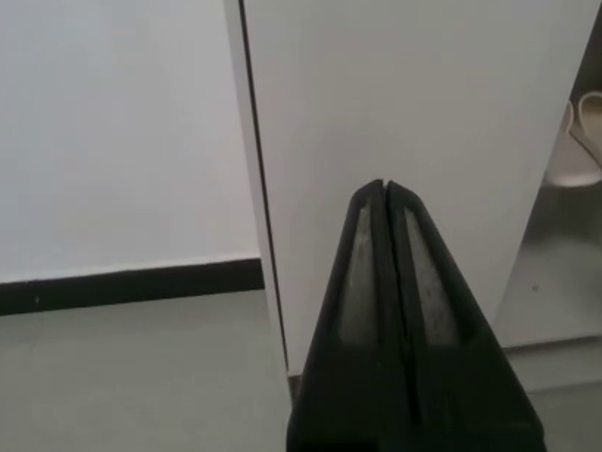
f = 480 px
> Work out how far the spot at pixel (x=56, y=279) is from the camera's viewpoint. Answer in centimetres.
76.9 cm or so.
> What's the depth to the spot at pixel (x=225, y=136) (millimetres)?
That's 639 mm.
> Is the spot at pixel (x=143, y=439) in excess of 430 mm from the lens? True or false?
True
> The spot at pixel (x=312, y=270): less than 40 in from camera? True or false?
True
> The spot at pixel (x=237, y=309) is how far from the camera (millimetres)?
Somewhere near 781 mm.
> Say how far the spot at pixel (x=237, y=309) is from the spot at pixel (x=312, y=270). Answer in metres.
About 0.392 m apart.
